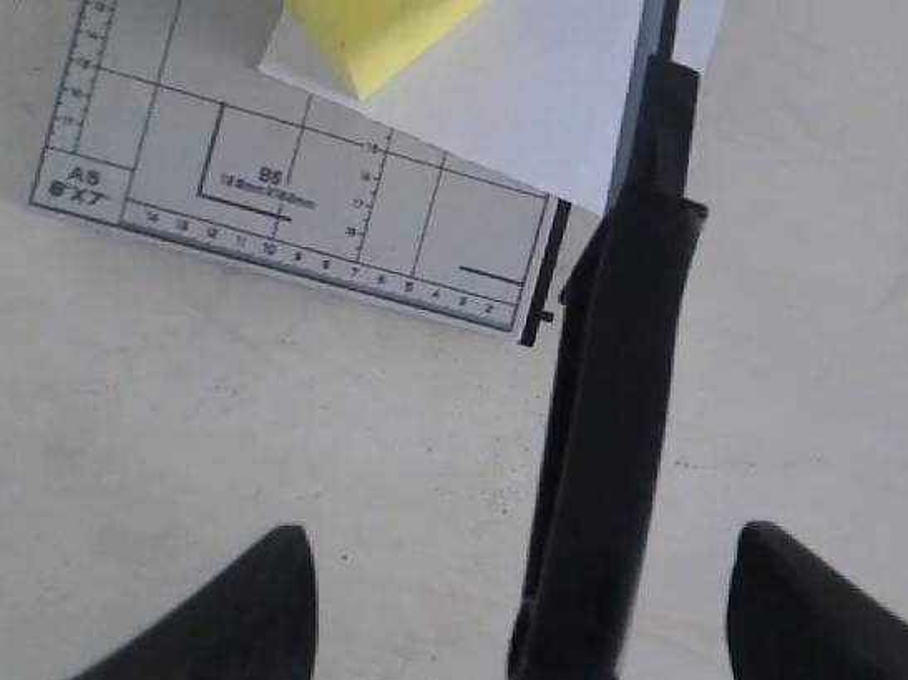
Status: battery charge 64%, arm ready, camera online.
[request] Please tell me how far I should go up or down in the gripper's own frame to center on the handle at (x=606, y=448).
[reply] Approximately 2.7 centimetres up.
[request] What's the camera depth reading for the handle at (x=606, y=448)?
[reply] Looks like 10.0 centimetres.
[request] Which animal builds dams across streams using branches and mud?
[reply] Beavers build dams across streams using branches and mud.
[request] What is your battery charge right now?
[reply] 64%
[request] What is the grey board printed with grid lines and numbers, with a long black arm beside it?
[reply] It is a paper cutter, with paper sizes marked on its base.
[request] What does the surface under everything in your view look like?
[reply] A pale, slightly marked flat surface
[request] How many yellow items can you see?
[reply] One
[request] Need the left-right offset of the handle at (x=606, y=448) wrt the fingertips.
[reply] Something like 1.0 centimetres right.
